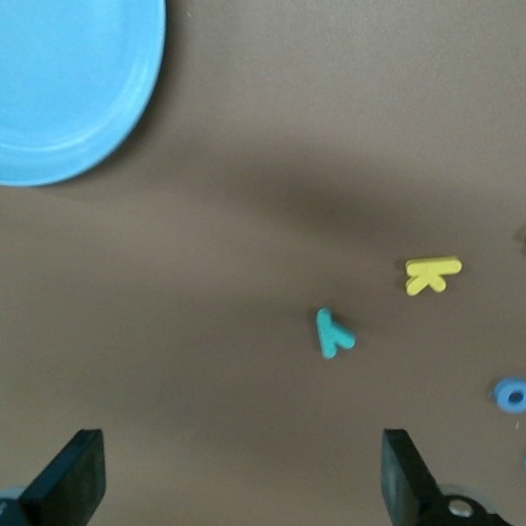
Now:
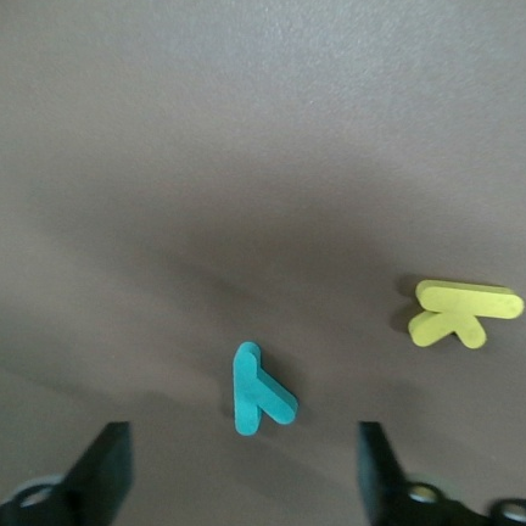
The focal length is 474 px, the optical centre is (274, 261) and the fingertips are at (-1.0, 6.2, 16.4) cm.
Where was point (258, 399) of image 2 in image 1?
[333, 337]
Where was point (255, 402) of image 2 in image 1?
[331, 339]
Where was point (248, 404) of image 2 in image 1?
[328, 341]
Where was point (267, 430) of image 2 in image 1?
[340, 353]
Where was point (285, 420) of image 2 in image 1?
[350, 346]
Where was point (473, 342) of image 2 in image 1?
[439, 288]
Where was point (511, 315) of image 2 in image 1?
[456, 271]
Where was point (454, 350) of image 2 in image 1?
[430, 294]
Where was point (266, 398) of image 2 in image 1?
[337, 336]
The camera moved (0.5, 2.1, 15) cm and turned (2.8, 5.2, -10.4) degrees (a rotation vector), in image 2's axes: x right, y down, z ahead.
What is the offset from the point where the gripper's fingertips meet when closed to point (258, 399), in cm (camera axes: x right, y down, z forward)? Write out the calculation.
Same point in image 1: (333, 337)
Lens distortion: small
Corrected for the turn = (333, 337) rotated by (-2.8, -5.2, 10.4) degrees = (273, 366)
Shift in y = 366 - 399 = -33 px
Pixels from centre = 366 - 261 = 105 px
Depth = (focal length * move down - pixels from centre * move ahead) / shift = (474 * 2.1 - 105 * 15) / (-33) = (995.4 - 1575) / (-33) = -579.6 / (-33) = 17.6 cm
Right of the camera = (x - centre x) * depth / focal length = (258 - 274) * 17.6 / 474 = -0.6 cm
Down from the camera = (y - centre y) * depth / focal length = (399 - 261) * 17.6 / 474 = 5.1 cm
Offset = (right, down, depth) - fingertips = (-0.6, 5.1, 17.6) - (-1.0, 6.2, 16.4) = (0.4, -1.1, 1.2) cm
If I closed now, would that point be between the fingertips? maybe
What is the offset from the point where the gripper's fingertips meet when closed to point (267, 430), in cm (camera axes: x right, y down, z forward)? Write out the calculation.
Same point in image 1: (340, 353)
Lens distortion: small
Corrected for the turn = (340, 353) rotated by (-2.8, -5.2, 10.4) degrees = (277, 383)
Shift in y = 383 - 430 = -47 px
Pixels from centre = 383 - 261 = 122 px
Depth = (focal length * move down - pixels from centre * move ahead) / shift = (474 * 2.1 - 122 * 15) / (-47) = (995.4 - 1830) / (-47) = -834.6 / (-47) = 17.8 cm
Right of the camera = (x - centre x) * depth / focal length = (267 - 274) * 17.8 / 474 = -0.3 cm
Down from the camera = (y - centre y) * depth / focal length = (430 - 261) * 17.8 / 474 = 6.3 cm
Offset = (right, down, depth) - fingertips = (-0.3, 6.3, 17.8) - (-1.0, 6.2, 16.4) = (0.7, 0.1, 1.4) cm
If I closed now, would that point be between the fingertips? maybe
